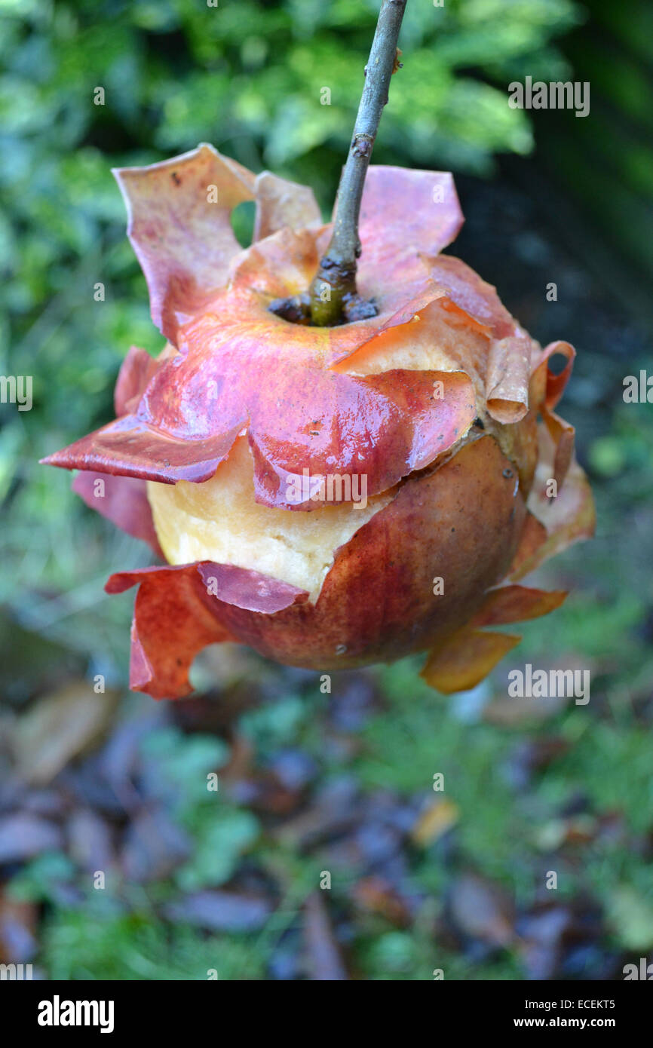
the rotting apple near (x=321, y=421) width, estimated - 10.0 cm
